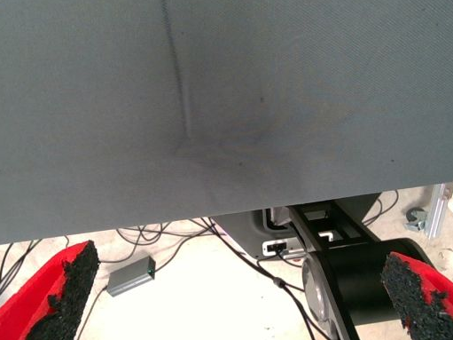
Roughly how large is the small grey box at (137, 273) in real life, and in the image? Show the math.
Real span ≈ 22.0 cm
Endpoints: (107, 286), (154, 266)
Apparent span = √((154 − 107)² + (286 − 266)²) = 51 px
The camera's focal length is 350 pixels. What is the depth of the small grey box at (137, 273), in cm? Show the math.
Depth = focal length × real span / apparent span = 350 × 22.0 / 51 = 151.0 cm
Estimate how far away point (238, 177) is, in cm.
23.5
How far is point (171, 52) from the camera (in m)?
0.189
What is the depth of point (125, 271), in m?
1.448
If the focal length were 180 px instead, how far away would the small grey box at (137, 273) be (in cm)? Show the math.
Depth = focal length × real span / apparent span = 180 × 22.0 / 51 = 77.6 cm
